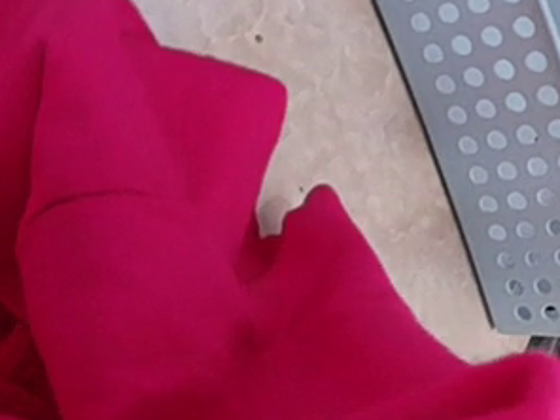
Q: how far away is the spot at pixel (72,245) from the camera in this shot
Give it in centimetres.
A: 9.3 centimetres.
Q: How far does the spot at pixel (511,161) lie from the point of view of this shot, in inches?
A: Somewhere near 11.0 inches.
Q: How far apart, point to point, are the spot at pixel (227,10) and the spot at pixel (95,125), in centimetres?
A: Somewhere around 14.1 centimetres.
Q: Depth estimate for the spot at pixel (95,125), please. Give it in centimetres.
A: 10.9 centimetres, roughly.
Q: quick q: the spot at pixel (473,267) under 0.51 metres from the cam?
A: Yep.
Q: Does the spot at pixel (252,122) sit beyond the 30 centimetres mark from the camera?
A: Nope.
